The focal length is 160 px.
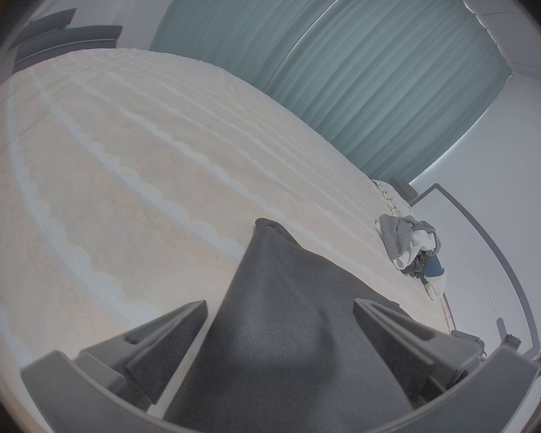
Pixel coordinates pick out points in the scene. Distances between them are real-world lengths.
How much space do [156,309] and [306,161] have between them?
41.6 cm

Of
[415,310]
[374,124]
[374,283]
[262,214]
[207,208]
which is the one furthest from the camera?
[374,124]

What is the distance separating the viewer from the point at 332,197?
34.6 centimetres

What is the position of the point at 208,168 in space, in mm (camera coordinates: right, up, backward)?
(-72, 56, -177)

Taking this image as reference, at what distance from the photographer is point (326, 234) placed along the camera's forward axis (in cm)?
22.9

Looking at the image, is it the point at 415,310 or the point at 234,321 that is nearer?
the point at 234,321

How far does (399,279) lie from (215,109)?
0.576m

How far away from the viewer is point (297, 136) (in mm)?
551

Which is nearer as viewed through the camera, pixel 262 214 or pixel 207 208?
pixel 207 208

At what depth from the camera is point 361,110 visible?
1.157m

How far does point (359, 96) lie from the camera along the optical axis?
3.579ft

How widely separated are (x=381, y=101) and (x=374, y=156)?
525 millimetres

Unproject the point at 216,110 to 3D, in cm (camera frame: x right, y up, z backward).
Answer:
(-11.7, 22.8, -30.3)

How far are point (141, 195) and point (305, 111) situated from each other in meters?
1.570

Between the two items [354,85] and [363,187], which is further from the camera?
[354,85]

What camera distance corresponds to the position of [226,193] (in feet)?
0.554

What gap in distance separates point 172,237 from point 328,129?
1598mm

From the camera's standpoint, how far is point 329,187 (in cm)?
37.5

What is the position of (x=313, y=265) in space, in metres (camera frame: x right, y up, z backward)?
(0.042, -0.047, -0.149)

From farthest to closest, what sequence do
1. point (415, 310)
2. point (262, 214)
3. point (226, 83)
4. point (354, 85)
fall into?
1. point (354, 85)
2. point (226, 83)
3. point (415, 310)
4. point (262, 214)

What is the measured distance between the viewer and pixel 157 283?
85 mm

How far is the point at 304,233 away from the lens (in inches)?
7.88

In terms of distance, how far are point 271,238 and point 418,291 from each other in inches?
21.79
